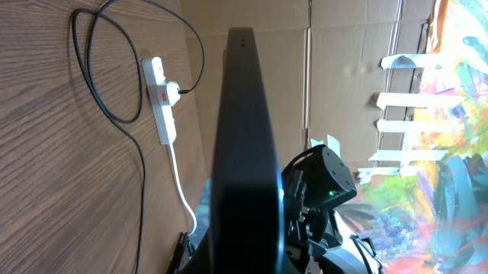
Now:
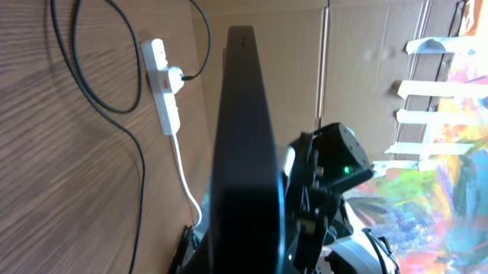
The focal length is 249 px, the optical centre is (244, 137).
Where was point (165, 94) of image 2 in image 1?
[163, 106]
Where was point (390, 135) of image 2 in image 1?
[372, 144]
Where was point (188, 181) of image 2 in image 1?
[183, 190]
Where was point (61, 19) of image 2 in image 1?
[79, 41]
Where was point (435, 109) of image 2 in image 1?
[411, 119]
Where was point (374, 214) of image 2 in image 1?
[362, 220]
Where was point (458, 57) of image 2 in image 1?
[427, 71]
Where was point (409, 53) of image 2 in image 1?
[384, 68]
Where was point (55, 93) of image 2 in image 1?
[74, 103]
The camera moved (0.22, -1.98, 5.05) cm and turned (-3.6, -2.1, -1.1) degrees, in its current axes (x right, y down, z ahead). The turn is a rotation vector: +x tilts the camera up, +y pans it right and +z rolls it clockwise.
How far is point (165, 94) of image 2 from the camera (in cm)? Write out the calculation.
Match in image 1: (163, 106)
Lens distortion: small
With the camera's turn undone = (163, 106) rotated by (3.6, 2.1, 1.1) degrees = (173, 89)
Disparity in x = 173 − 165 = 8 px, too small to triangulate
Depth by eye ≈ 52.9 cm
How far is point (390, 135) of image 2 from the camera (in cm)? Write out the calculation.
Match in image 1: (372, 144)
Lens distortion: small
With the camera's turn undone = (372, 144) rotated by (3.6, 2.1, 1.1) degrees = (384, 131)
Disparity in x = 384 − 390 = -6 px, too small to triangulate
Depth by eye ≈ 97.7 cm
